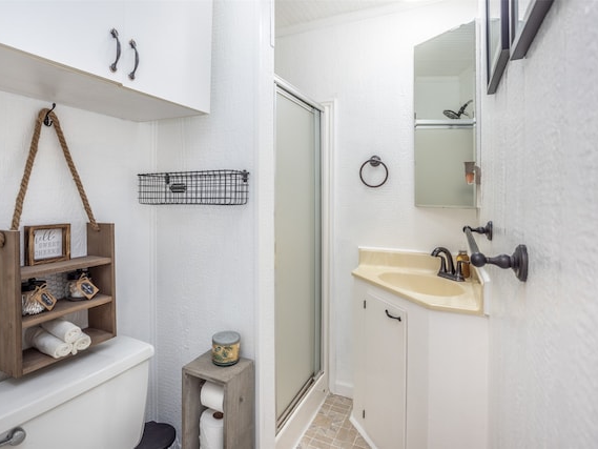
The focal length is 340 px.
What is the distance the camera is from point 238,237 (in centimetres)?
128

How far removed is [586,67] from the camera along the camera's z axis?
319mm

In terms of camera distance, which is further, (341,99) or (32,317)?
(341,99)

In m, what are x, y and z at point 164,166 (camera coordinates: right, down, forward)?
(-0.56, -0.24, 1.41)

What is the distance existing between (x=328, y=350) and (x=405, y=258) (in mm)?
777

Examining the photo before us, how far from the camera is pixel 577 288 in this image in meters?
0.35

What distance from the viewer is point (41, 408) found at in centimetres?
90

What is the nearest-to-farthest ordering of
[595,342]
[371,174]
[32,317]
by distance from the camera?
1. [595,342]
2. [32,317]
3. [371,174]

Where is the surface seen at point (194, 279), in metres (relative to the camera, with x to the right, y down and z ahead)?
(-0.41, 0.22, 1.36)

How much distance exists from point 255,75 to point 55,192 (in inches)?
31.4

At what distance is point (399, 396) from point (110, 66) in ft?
5.41

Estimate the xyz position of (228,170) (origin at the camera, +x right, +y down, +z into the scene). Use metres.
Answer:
(-0.26, -0.19, 1.24)

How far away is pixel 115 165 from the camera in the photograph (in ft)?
4.35

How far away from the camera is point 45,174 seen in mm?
1113

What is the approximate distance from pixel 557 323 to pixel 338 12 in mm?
2200

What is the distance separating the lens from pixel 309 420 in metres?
1.93

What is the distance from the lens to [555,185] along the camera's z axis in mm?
415

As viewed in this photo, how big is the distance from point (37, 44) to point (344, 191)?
169cm

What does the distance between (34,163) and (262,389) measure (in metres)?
1.09

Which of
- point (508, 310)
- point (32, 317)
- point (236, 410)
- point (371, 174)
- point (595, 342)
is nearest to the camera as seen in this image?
point (595, 342)

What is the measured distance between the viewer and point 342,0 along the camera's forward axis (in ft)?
6.54

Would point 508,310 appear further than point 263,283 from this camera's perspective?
No

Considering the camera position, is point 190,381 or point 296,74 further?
point 296,74
